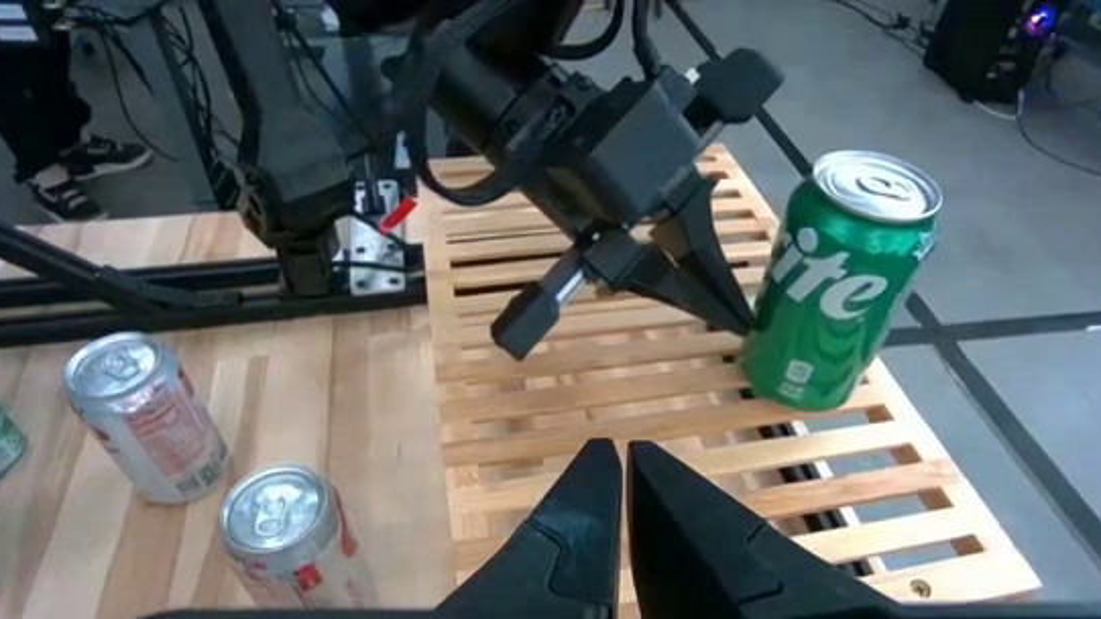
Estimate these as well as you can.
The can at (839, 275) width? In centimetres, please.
6.4
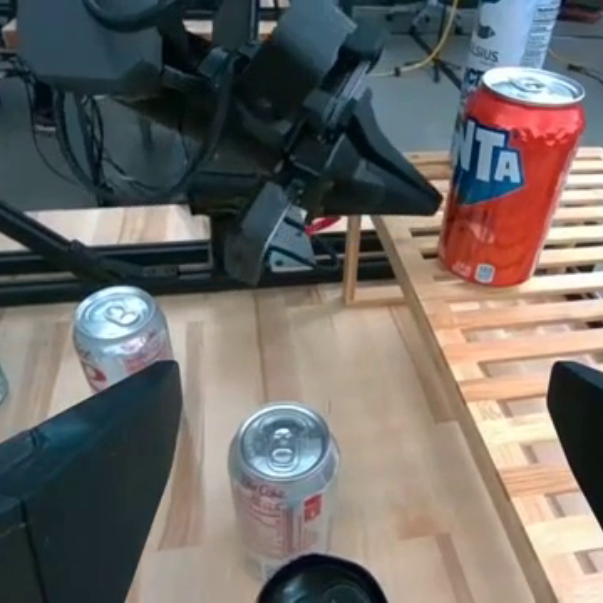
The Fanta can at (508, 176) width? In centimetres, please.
6.3
